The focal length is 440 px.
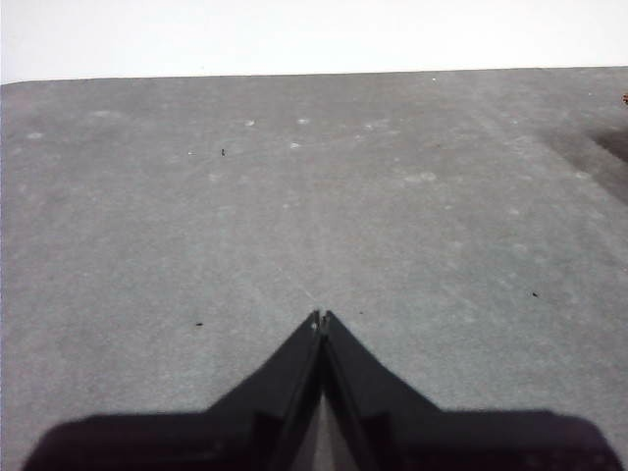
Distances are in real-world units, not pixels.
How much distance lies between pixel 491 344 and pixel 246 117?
0.409 meters

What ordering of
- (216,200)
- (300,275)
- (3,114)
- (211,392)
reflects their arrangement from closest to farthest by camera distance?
(211,392) → (300,275) → (216,200) → (3,114)

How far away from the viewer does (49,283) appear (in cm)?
30.0

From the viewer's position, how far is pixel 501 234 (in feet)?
1.157

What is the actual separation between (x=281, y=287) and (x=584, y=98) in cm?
56.0

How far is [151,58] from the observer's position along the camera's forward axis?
66.4 centimetres

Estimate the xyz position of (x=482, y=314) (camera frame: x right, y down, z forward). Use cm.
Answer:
(10.1, 4.9, 28.1)

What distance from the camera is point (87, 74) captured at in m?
0.664

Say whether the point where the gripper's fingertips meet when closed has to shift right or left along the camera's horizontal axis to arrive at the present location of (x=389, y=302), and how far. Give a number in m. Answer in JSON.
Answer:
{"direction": "right", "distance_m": 0.044}

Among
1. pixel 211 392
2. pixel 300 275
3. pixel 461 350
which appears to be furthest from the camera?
pixel 300 275

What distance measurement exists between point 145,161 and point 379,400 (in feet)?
1.400

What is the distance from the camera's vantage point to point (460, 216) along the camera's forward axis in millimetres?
374

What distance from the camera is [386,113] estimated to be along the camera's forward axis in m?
0.570

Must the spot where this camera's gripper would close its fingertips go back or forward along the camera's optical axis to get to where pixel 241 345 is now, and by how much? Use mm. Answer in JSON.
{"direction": "forward", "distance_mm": 125}

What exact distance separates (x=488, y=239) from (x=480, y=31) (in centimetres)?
49.7

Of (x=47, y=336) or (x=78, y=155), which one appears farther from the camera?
(x=78, y=155)

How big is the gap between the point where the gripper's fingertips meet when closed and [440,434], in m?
0.080

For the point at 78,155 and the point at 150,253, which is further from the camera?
the point at 78,155

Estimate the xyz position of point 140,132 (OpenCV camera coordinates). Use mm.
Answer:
(-205, -118, 509)

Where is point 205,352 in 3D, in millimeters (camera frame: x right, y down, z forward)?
(-66, 66, 254)

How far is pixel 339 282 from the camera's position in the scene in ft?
0.997

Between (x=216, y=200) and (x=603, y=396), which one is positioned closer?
(x=603, y=396)

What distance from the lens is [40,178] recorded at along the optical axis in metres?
0.418

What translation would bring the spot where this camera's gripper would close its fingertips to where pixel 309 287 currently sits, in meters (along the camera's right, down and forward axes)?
(-0.008, 0.008, 0.166)

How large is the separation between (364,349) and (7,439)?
0.204m

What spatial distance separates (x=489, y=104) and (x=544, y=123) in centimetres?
8.0

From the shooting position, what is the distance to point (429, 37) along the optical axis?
2.290 feet
